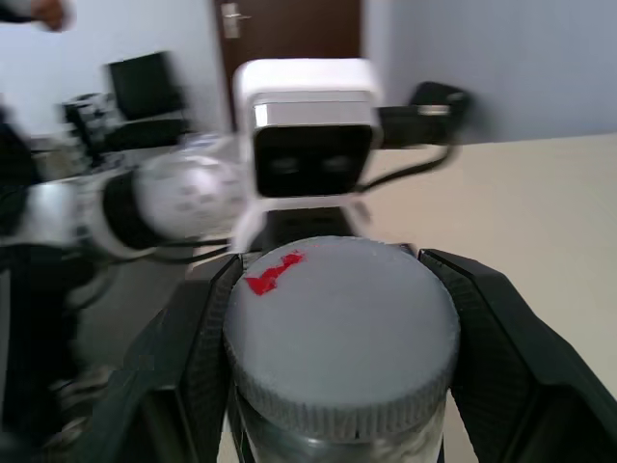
Test: the ribbed grey lid at 341,327 width greater than 20 mm? Reply YES or NO. Answer: YES
